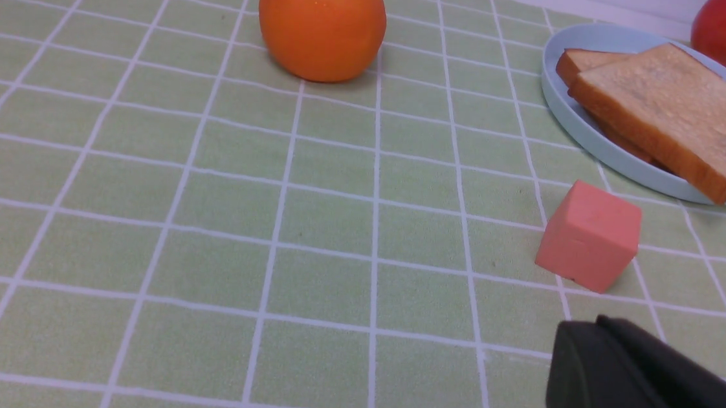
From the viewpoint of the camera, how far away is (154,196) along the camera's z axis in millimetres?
278

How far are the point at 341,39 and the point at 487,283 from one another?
0.163 meters

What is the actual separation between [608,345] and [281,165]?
0.232 meters

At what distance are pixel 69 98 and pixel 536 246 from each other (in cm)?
25.8

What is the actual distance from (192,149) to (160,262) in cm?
7.5

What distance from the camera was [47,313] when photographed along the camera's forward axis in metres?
0.226

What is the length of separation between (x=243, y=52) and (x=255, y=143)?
87 mm

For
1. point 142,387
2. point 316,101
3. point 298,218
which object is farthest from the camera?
point 316,101

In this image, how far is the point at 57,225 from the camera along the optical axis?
0.837ft

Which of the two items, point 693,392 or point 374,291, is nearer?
point 693,392

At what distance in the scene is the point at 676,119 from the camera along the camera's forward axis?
36.4 cm

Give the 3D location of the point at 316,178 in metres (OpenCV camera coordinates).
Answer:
(-0.025, -0.013, 0.309)

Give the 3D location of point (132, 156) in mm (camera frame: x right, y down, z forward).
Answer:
(-114, -23, 293)

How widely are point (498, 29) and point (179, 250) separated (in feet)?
1.082

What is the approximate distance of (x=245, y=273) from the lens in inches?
10.15

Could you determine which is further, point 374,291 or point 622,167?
point 622,167

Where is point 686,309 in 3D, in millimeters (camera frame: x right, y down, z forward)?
(168, 55, 301)

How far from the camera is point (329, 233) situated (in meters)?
0.285

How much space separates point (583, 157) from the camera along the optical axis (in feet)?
1.233

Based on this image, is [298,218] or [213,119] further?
[213,119]

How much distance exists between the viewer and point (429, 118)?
0.370 metres

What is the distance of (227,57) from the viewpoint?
0.368m

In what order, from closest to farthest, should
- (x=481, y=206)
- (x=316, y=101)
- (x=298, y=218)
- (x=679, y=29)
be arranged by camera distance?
(x=298, y=218), (x=481, y=206), (x=316, y=101), (x=679, y=29)
